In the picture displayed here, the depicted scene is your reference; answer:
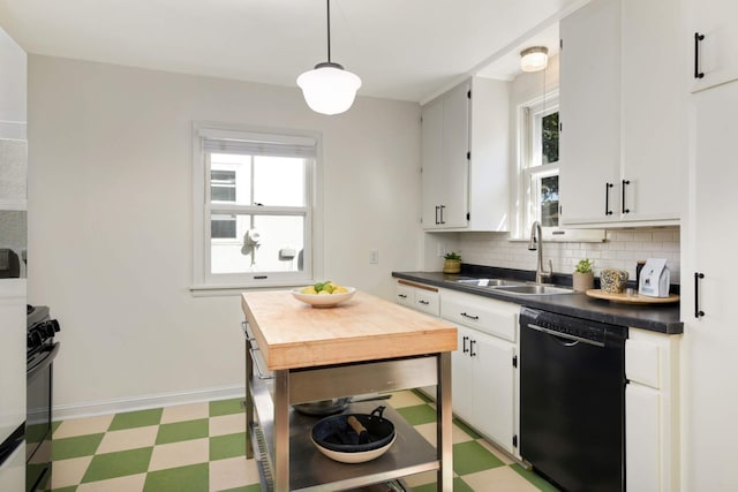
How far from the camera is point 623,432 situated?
1.79 meters

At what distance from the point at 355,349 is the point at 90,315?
8.67ft

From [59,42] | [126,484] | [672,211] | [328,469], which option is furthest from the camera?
[59,42]

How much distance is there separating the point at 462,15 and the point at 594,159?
1.10 meters

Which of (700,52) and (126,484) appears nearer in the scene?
(700,52)

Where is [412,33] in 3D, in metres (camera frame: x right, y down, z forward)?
(0.27, -1.32, 2.75)

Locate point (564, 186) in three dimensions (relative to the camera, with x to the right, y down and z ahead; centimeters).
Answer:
(110, -34, 249)

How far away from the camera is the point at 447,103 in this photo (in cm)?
363

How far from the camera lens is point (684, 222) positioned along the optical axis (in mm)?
1661

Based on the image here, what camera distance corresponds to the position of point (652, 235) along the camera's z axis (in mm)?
2387

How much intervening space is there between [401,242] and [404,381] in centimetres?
261

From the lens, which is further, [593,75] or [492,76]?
[492,76]

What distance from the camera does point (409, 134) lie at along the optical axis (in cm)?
406

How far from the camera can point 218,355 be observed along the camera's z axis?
3.47 metres

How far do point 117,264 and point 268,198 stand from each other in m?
1.22

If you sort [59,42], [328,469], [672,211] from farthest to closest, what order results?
[59,42] > [672,211] > [328,469]

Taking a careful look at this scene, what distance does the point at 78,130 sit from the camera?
312 cm

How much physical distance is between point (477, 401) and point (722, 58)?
6.88 ft

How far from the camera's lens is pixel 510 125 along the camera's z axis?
134 inches

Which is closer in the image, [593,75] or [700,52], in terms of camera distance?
[700,52]

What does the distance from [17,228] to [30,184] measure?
224cm

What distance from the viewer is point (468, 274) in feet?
12.7

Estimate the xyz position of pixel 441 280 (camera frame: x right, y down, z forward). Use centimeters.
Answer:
(53, 25, 325)
